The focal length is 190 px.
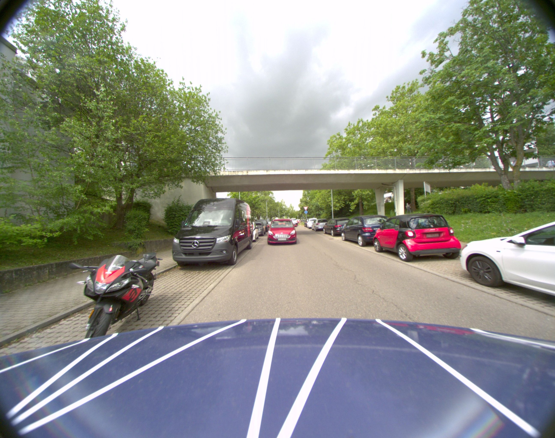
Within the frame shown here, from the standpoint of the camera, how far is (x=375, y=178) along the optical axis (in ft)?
60.8

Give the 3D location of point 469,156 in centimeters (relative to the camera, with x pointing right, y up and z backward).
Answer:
(1076, 366, -1098)

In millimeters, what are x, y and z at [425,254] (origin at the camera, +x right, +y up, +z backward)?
(4534, -1030, -5998)

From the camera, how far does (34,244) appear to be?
5624 millimetres

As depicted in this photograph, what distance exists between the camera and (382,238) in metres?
7.79

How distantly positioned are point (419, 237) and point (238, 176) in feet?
45.4

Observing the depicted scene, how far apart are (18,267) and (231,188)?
1572 centimetres

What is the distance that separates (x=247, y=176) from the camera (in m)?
16.8

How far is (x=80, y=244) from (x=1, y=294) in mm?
4445

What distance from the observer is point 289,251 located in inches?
403

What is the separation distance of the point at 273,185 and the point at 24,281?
1570 cm

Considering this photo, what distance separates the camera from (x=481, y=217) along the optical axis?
33.0 feet

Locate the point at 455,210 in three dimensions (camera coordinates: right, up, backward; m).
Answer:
(10.57, 0.65, -11.62)

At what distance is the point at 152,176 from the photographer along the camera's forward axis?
885cm

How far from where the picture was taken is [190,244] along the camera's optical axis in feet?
19.5

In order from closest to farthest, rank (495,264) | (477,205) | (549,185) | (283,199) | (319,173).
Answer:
(495,264) → (549,185) → (477,205) → (319,173) → (283,199)

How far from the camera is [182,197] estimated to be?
1614cm

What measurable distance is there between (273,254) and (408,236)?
18.3 feet

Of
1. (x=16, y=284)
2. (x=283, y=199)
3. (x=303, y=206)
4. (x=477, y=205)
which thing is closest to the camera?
(x=16, y=284)

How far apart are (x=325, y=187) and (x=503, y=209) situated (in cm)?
1353

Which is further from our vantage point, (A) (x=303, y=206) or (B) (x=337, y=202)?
(A) (x=303, y=206)

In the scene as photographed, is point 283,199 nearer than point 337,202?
No

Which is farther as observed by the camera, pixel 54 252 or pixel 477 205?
pixel 477 205
